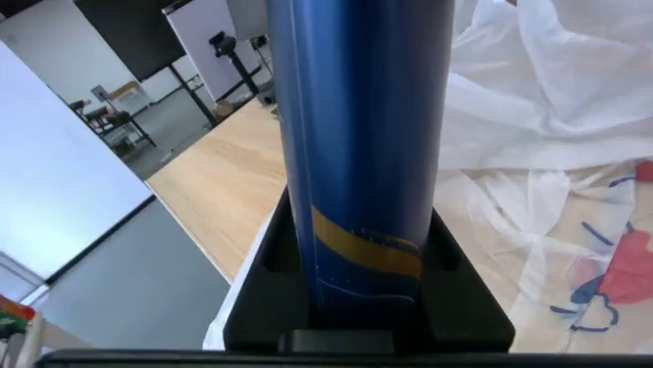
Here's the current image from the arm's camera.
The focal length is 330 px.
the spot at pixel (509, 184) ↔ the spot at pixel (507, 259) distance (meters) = 0.046
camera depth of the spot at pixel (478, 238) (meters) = 0.183
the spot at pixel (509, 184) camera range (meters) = 0.190
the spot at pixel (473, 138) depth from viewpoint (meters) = 0.193
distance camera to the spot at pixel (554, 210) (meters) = 0.173
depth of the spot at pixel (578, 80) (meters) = 0.172
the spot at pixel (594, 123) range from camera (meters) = 0.170
